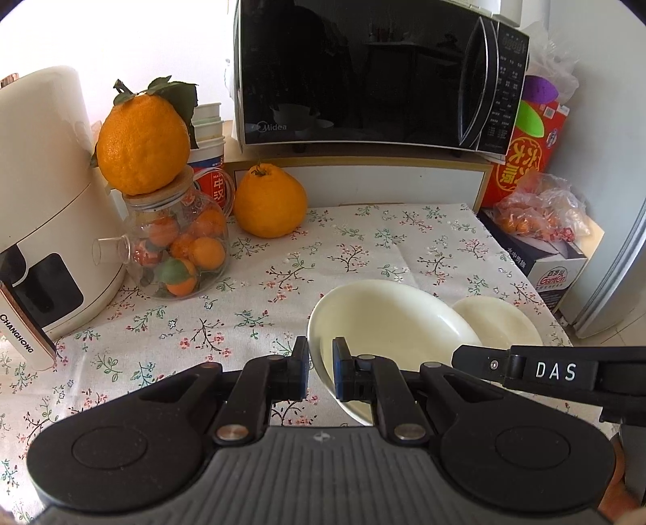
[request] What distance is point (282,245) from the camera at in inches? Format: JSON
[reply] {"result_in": 15.7}
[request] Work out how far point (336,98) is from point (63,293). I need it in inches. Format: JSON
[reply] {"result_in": 16.0}
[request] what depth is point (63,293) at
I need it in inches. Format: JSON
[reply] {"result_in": 9.3}
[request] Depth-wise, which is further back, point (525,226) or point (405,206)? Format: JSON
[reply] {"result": "point (525,226)"}
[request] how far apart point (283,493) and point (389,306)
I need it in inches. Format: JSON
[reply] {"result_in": 6.4}
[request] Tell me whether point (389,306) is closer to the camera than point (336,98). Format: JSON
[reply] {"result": true}
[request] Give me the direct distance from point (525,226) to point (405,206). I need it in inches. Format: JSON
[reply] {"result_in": 13.2}
